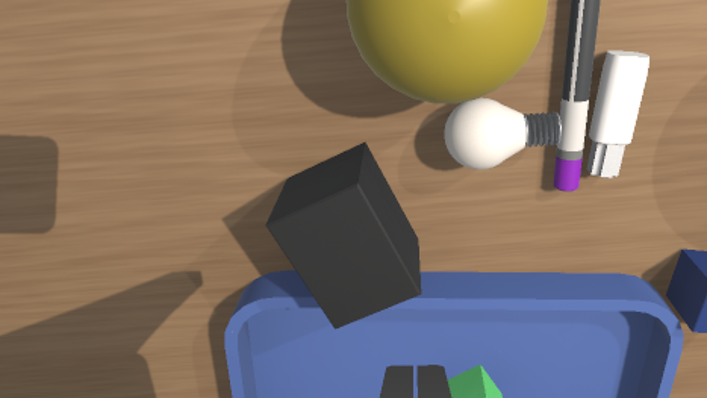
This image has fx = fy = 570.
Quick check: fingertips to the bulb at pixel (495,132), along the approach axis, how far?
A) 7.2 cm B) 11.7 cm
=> B
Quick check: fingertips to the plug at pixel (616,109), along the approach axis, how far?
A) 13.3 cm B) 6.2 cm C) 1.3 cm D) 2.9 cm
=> A
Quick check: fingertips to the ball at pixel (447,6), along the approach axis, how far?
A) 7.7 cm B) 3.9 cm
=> A
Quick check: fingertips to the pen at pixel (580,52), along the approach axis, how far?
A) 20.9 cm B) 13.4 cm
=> B
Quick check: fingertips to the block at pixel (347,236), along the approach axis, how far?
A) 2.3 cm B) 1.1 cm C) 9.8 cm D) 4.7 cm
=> C
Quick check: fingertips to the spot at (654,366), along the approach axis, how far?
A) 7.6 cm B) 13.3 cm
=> B
